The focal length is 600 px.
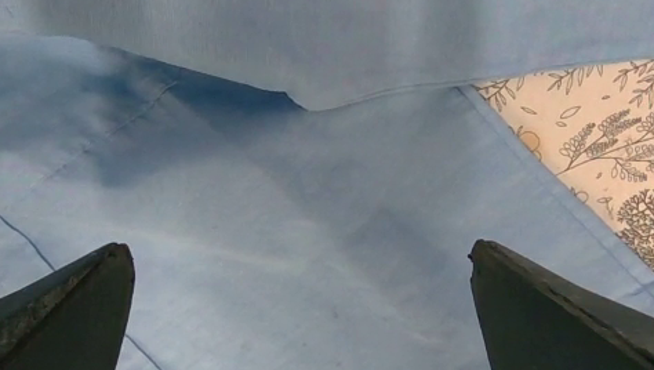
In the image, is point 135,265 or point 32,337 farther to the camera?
point 135,265

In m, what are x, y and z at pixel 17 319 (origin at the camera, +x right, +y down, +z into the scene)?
(-0.049, 0.021, 0.093)

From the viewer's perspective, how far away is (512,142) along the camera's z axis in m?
0.265

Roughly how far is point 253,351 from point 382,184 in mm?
101

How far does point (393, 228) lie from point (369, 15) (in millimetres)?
94

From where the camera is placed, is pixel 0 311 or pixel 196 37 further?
pixel 196 37

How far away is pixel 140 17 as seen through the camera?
0.807 feet

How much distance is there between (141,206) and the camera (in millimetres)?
264

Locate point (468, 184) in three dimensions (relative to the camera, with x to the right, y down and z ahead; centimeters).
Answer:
(6.3, 0.0, 26.9)

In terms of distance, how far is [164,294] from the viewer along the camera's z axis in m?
0.275

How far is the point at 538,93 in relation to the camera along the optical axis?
0.260 metres

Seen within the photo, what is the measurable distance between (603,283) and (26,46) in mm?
280

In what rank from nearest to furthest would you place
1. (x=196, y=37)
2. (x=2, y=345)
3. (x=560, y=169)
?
(x=2, y=345)
(x=196, y=37)
(x=560, y=169)

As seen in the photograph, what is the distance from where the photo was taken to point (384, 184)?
0.267 m

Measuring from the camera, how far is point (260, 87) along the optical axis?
10.04 inches

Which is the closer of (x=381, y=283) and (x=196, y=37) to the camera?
(x=196, y=37)

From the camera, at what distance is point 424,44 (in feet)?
0.830

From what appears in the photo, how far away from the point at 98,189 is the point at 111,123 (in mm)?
30

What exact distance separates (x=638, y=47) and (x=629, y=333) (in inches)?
8.08

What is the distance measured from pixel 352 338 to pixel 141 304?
10.1 centimetres

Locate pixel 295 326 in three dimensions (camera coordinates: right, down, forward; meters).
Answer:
(-0.015, 0.067, 0.282)

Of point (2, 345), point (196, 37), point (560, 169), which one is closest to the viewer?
point (2, 345)

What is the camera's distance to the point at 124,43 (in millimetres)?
248
